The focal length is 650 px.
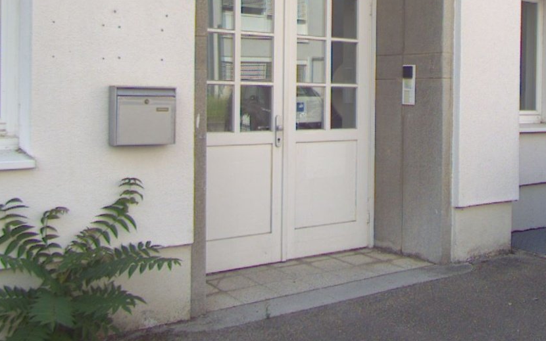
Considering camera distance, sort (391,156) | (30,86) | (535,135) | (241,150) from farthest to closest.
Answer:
(535,135) → (391,156) → (241,150) → (30,86)

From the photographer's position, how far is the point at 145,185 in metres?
3.89

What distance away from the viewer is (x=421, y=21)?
17.4 ft

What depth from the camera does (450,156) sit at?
5324mm

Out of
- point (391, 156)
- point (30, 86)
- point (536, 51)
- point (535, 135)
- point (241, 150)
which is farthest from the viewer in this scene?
point (536, 51)

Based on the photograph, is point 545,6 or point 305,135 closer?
point 305,135

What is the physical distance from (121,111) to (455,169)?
289 centimetres

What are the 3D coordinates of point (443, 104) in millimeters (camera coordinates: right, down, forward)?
(1439, -526, 5321)

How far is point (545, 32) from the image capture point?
7.14m

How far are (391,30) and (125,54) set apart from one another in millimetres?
2710

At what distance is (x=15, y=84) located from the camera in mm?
3598

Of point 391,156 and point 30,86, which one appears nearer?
point 30,86

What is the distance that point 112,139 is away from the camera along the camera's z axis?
366 centimetres

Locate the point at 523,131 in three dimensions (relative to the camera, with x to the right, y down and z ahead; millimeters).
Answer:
(2653, -384, 6665)

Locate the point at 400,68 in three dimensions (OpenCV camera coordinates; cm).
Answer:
(110, -83, 542)

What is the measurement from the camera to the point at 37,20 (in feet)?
11.5

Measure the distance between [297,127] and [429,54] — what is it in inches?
49.3

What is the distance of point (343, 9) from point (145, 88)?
9.02ft

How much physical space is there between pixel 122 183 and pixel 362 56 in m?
2.78

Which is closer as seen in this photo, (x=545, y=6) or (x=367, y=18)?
(x=367, y=18)

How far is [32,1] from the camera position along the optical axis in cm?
349

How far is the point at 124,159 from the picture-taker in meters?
3.82

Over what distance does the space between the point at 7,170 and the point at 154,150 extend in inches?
31.2
